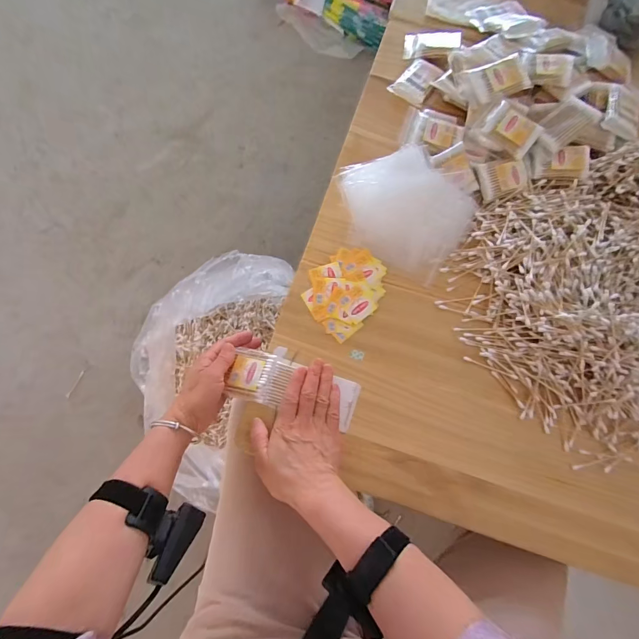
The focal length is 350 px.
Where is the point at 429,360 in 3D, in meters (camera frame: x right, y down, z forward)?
(0.142, 0.053, 0.457)

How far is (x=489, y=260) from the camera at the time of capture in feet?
1.598

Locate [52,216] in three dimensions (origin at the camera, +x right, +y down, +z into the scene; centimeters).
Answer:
(-84.9, -32.7, 109.4)

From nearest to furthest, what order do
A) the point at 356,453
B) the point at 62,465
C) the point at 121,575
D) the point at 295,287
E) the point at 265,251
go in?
the point at 121,575
the point at 356,453
the point at 295,287
the point at 62,465
the point at 265,251

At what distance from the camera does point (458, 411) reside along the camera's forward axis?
440 millimetres

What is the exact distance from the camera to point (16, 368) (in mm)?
1009

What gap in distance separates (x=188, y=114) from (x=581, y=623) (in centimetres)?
165.2

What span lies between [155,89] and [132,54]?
20.4 centimetres

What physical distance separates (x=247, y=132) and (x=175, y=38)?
0.533 m

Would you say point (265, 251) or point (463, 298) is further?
point (265, 251)

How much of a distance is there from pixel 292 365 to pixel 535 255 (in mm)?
357

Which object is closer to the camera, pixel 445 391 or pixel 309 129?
pixel 445 391

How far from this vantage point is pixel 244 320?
2.711 ft

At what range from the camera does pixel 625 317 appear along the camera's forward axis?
0.435 metres

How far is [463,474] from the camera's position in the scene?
41.8cm

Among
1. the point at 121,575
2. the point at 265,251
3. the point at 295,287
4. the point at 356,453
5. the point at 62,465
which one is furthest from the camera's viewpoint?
the point at 265,251

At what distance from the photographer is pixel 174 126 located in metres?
1.185

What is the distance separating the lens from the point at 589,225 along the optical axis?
49.0 centimetres

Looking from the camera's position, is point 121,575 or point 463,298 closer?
point 121,575

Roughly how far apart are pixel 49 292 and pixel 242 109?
853 millimetres

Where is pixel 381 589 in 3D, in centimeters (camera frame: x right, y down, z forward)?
(5.2, 22.7, 29.5)

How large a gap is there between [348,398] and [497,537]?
22.8 centimetres

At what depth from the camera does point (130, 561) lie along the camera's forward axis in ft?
0.983
